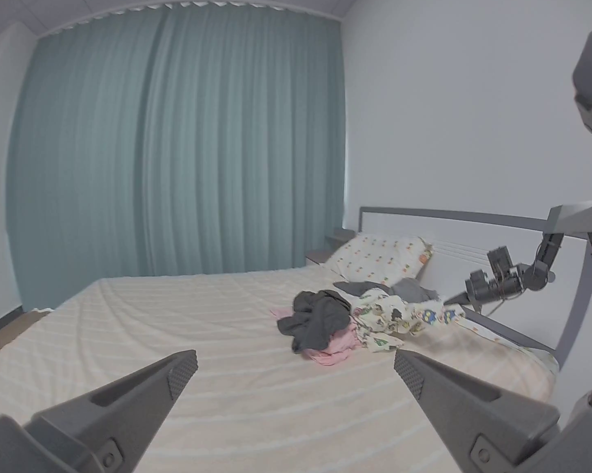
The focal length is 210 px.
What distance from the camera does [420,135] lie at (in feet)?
3.428

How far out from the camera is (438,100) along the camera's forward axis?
88.6 cm

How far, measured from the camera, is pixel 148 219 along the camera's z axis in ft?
4.668

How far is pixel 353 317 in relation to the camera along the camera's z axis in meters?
0.713

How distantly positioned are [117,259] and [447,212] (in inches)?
88.24

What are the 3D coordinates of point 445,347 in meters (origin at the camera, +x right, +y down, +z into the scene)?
(0.516, 0.375, 0.575)

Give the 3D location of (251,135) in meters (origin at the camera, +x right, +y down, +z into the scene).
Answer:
(-0.355, -0.821, 1.616)

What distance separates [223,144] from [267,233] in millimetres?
798

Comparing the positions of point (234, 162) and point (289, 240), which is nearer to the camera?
point (234, 162)

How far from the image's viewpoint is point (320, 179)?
1885mm

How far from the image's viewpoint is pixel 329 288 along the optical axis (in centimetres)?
112.1

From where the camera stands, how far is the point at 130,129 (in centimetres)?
129.1

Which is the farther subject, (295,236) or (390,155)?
(295,236)

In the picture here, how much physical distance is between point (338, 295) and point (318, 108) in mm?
1710

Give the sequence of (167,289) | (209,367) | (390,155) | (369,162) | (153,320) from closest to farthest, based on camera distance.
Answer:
(209,367), (153,320), (167,289), (390,155), (369,162)

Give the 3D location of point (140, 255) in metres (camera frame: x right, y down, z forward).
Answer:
(-1.231, 0.137, 1.430)

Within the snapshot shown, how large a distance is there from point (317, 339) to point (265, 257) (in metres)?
1.238

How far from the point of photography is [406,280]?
0.879 meters

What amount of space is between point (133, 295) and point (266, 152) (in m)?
1.378

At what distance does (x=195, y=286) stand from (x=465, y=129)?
64.18 inches

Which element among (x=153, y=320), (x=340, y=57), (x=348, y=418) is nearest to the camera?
(x=348, y=418)

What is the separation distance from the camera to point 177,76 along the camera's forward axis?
1345 mm

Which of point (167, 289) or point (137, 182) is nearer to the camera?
point (167, 289)
